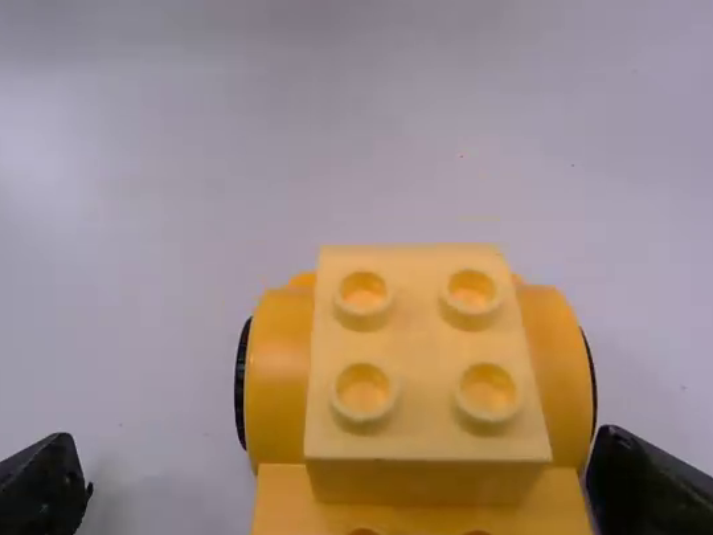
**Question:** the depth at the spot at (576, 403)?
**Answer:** The depth is 3.2 in.

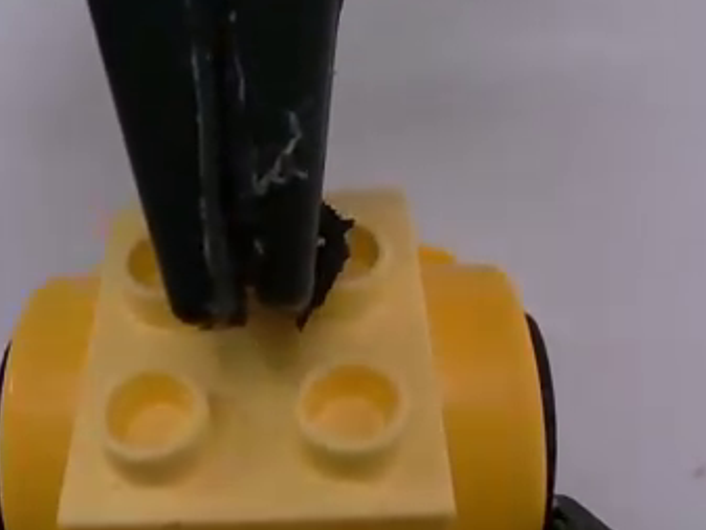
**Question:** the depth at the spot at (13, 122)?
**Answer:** The depth is 6.1 in.

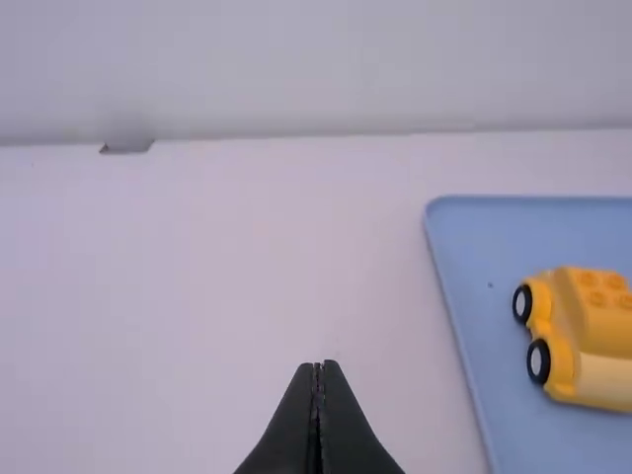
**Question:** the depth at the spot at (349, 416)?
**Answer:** The depth is 2.6 in.

